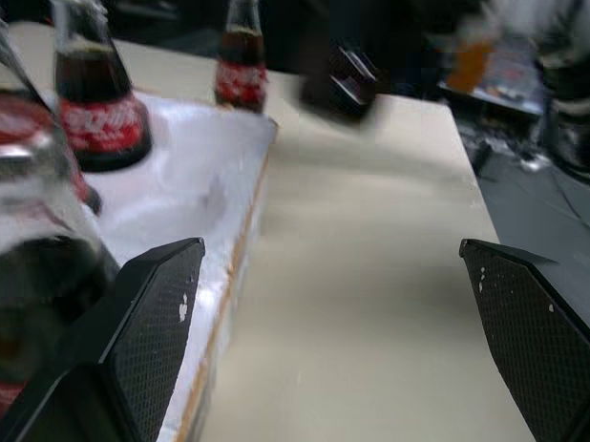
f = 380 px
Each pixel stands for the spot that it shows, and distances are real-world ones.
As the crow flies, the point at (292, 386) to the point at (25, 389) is 0.199 m.
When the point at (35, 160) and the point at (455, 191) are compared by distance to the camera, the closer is the point at (35, 160).
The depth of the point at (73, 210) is 0.104 m.
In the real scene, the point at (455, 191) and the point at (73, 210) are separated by 0.427 m, point to point.
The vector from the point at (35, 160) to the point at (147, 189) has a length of 0.174 m.
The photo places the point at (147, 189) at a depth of 0.254 m.
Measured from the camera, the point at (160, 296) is 0.073 m away.
